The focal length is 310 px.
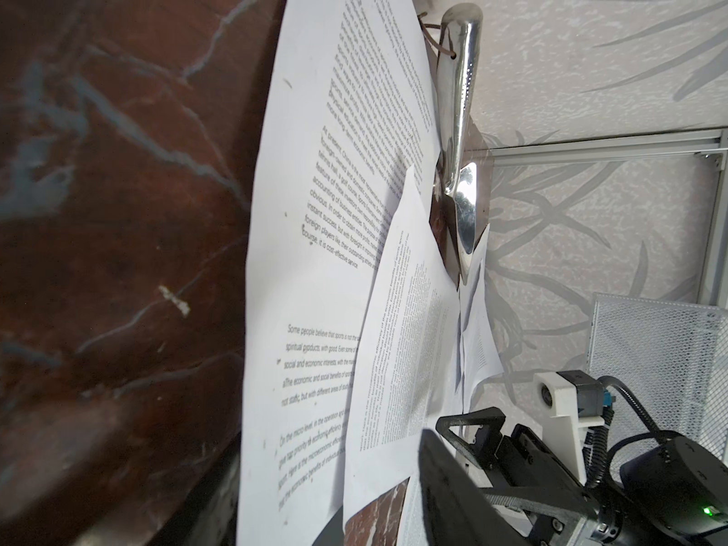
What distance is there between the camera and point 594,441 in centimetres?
31.4

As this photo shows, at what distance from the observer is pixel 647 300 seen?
2.093 feet

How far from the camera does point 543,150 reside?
2.198ft

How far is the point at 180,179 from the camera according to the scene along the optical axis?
0.272ft

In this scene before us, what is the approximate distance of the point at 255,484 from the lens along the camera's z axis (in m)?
0.114

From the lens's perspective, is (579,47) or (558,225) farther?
(558,225)

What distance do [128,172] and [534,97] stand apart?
20.76 inches

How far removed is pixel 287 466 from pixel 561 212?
74.5 centimetres

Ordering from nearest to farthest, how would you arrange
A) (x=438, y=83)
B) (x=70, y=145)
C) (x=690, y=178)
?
(x=70, y=145) < (x=438, y=83) < (x=690, y=178)

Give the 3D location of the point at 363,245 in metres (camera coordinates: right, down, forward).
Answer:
(-0.001, -0.015, 0.181)

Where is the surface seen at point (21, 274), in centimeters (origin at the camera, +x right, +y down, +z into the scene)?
(-6.9, 0.0, 5.5)

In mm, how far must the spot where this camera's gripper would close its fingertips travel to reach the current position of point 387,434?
175

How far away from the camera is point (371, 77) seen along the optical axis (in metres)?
0.171

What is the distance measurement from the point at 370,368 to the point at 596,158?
668 millimetres

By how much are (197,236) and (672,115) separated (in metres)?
0.726

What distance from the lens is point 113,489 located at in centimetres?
7.4

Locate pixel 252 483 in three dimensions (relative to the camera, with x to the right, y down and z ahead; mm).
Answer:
(-43, 74, 112)

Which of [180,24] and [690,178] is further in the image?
[690,178]

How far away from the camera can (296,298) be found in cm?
13.0

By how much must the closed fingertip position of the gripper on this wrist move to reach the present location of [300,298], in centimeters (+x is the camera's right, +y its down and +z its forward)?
(-1.9, -4.0, 3.8)

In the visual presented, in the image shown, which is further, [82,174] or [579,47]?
[579,47]

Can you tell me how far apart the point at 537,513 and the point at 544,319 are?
0.530 m

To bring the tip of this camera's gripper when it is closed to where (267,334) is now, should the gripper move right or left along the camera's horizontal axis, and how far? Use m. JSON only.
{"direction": "left", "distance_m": 0.028}

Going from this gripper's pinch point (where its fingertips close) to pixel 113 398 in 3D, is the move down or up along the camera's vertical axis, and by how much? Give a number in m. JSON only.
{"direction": "up", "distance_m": 0.021}

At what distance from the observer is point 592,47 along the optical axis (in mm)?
338

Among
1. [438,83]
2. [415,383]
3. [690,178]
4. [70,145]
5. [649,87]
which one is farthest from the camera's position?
[690,178]

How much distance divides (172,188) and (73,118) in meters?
0.024
